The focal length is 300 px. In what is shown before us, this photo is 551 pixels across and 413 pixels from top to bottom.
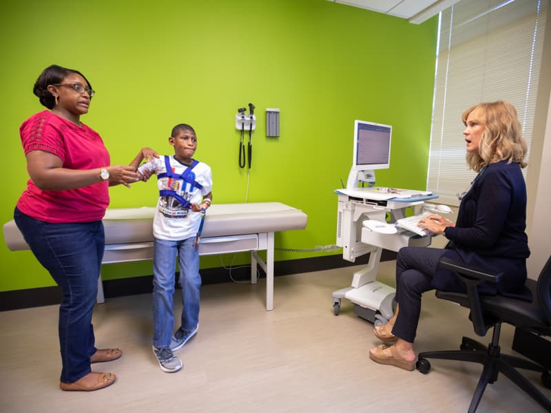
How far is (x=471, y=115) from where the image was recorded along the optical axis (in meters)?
1.40

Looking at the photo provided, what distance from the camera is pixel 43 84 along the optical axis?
1.15 metres

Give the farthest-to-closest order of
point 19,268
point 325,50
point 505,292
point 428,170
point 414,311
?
point 428,170
point 325,50
point 19,268
point 414,311
point 505,292

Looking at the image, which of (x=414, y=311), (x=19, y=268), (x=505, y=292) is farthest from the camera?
(x=19, y=268)

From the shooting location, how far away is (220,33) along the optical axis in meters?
2.32

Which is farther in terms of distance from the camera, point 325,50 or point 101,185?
point 325,50

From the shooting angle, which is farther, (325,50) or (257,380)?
(325,50)

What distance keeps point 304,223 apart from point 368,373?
3.13 ft

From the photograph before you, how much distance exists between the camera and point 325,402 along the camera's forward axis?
1.32 m

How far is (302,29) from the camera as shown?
101 inches

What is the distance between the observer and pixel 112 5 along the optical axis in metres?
2.06

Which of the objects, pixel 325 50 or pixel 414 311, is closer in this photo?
pixel 414 311

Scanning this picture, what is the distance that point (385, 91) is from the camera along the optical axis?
9.70 feet

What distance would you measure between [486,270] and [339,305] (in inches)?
45.2

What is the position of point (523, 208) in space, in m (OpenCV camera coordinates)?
(1.04, 0.01, 1.25)

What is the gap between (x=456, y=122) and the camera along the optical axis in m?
2.93

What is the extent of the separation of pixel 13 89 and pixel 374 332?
2.76 meters

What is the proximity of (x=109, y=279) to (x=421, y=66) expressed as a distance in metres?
3.50

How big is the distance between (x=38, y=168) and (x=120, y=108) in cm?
130

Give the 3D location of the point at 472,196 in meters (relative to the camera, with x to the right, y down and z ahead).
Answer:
(0.89, -0.05, 1.35)

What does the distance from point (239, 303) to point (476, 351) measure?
1.47 m

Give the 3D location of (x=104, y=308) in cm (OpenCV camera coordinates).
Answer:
(-124, 74, 217)

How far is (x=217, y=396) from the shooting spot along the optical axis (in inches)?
53.2
